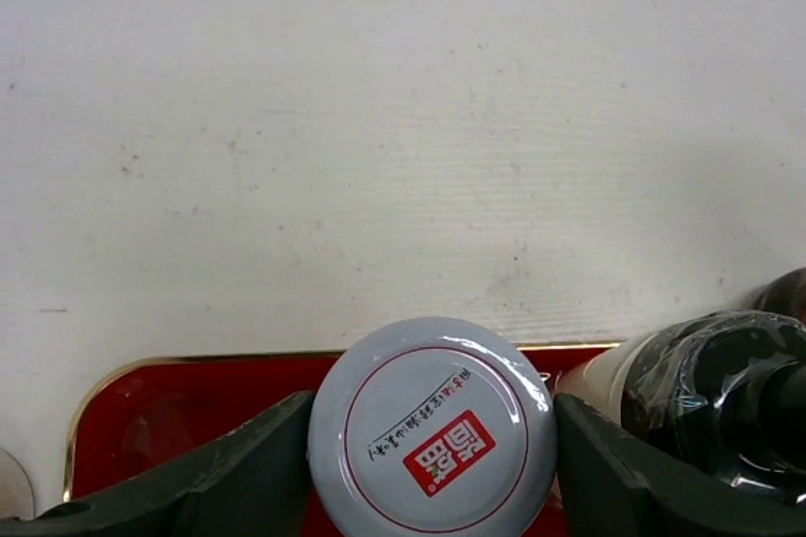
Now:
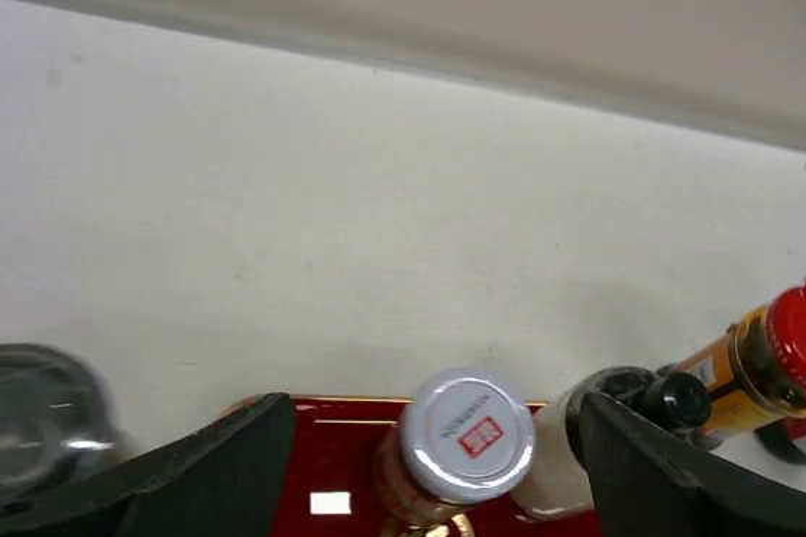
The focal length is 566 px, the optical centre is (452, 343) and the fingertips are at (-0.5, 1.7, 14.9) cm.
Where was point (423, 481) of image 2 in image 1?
[344, 531]
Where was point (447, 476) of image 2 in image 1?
[386, 526]
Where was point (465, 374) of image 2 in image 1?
[428, 330]
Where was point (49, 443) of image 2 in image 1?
out of view
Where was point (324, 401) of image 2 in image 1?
[234, 364]
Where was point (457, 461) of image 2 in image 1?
[405, 499]
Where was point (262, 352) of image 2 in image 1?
[164, 285]
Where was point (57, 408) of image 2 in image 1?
out of view
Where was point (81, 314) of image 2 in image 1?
out of view
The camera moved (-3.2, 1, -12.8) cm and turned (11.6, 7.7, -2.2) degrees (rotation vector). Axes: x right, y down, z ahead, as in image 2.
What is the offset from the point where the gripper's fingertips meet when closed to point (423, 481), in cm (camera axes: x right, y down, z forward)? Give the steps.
Same point in image 1: (344, 531)
Lens distortion: small
Corrected for the turn = (344, 531) rotated by (-11.6, -7.7, 2.2) degrees = (237, 674)
Shift in y = 674 - 481 = 193 px
Pixels from centre = 674 - 343 = 331 px
Depth = (focal length * move down - pixels from centre * move ahead) / shift = (566 * 1 - 331 * (-12.8)) / 193 = (566 - (-4236.8)) / 193 = 4802.8 / 193 = 24.9 cm
Right of the camera = (x - centre x) * depth / focal length = (423 - 452) * 24.9 / 566 = -1.3 cm
Down from the camera = (y - centre y) * depth / focal length = (481 - 343) * 24.9 / 566 = 6.1 cm
Offset = (right, down, depth) - fingertips = (-1.3, 6.1, 24.9) - (-0.5, 1.7, 14.9) = (-0.8, 4.4, 10.0) cm
Between the fingers? no
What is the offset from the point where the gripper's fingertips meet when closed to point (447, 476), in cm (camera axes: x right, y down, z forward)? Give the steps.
Same point in image 1: (386, 526)
Lens distortion: small
Corrected for the turn = (386, 526) rotated by (-11.6, -7.7, 2.2) degrees = (286, 666)
Shift in y = 666 - 476 = 190 px
Pixels from centre = 666 - 343 = 323 px
Depth = (focal length * move down - pixels from centre * move ahead) / shift = (566 * 1 - 323 * (-12.8)) / 190 = (566 - (-4134.4)) / 190 = 4700.4 / 190 = 24.7 cm
Right of the camera = (x - centre x) * depth / focal length = (447 - 452) * 24.7 / 566 = -0.2 cm
Down from the camera = (y - centre y) * depth / focal length = (476 - 343) * 24.7 / 566 = 5.8 cm
Offset = (right, down, depth) - fingertips = (-0.2, 5.8, 24.7) - (-0.5, 1.7, 14.9) = (0.3, 4.1, 9.8) cm
Between the fingers? no
